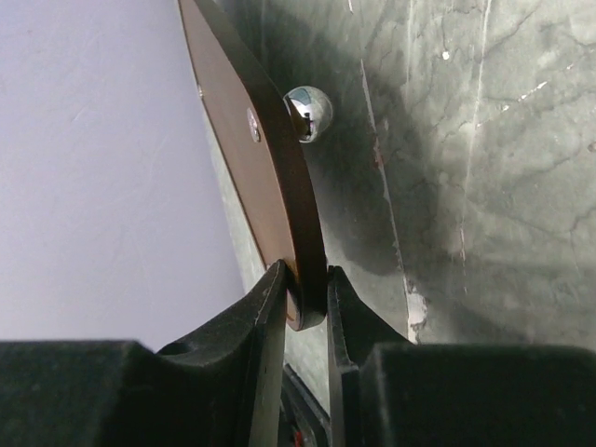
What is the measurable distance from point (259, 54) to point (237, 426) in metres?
0.237

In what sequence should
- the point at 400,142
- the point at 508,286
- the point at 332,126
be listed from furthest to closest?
the point at 332,126, the point at 400,142, the point at 508,286

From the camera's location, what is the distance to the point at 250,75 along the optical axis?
128 mm

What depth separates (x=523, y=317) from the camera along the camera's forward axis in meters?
0.094

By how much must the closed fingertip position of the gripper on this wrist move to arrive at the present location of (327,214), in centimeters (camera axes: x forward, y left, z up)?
(5.9, -1.1, 2.3)

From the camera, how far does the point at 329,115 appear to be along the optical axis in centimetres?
13.5

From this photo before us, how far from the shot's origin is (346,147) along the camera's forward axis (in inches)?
6.55

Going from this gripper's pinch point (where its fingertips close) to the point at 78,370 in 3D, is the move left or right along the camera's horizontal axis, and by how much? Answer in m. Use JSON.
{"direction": "left", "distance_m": 0.022}

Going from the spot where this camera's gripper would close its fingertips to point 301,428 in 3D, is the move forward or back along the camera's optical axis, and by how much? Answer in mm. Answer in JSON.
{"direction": "forward", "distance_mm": 235}

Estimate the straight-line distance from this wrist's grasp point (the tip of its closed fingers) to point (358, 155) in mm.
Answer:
50

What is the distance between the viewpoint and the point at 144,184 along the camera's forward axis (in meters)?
0.654

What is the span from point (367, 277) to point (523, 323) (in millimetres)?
87

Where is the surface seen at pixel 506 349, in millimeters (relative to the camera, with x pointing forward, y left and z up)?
(32, -17, -11)

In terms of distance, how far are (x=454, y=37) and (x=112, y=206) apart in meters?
0.637

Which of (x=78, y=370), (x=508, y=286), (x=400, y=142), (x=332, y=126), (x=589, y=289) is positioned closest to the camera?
(x=78, y=370)

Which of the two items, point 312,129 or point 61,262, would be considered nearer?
point 312,129

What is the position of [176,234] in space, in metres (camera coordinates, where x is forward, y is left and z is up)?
(0.670, 0.196, -0.017)

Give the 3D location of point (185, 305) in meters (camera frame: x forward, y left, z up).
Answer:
(0.678, 0.183, -0.135)

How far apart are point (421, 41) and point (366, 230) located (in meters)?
0.081

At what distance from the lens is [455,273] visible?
0.382ft

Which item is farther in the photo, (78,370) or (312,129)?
(312,129)

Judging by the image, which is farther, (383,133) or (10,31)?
(10,31)

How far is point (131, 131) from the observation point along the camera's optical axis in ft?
2.122

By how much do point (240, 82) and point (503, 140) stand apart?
8.1 cm

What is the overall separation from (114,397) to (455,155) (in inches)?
3.81

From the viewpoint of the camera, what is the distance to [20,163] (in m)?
0.607

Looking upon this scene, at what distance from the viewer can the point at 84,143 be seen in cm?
62.9
